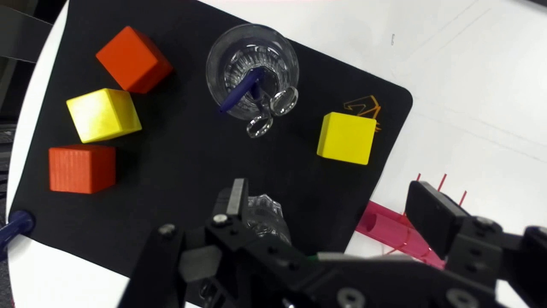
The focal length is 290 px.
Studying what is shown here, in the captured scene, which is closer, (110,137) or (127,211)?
(110,137)

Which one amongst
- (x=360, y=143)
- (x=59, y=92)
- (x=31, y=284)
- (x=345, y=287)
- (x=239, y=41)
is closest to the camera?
(x=345, y=287)

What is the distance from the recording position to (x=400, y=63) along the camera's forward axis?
0.353 metres

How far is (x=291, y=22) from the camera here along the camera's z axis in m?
0.351

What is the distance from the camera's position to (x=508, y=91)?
0.352m

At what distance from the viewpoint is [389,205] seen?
0.375 metres

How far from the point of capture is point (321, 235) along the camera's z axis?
38.3 cm

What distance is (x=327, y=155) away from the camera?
1.038ft

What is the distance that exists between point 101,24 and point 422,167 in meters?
0.437

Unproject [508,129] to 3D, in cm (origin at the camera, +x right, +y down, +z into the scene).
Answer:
(29.3, -3.0, 35.8)

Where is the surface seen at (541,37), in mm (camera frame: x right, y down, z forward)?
(319, -136, 343)

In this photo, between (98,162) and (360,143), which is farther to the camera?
(98,162)

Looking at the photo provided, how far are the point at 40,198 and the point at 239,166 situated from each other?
0.899 ft

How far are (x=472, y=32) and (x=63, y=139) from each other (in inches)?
20.62

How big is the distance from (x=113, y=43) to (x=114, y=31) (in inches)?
2.51

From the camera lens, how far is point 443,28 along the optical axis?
34.6cm

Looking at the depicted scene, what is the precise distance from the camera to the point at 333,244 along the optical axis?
384 mm

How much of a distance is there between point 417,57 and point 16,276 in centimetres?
60.8

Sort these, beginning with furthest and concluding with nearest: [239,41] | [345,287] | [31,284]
1. [31,284]
2. [239,41]
3. [345,287]

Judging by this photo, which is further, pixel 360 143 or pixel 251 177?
pixel 251 177

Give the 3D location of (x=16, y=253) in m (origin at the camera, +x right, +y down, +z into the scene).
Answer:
(-0.350, 0.138, 0.405)

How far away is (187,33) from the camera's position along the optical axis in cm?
35.7

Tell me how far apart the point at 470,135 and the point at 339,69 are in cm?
18.1
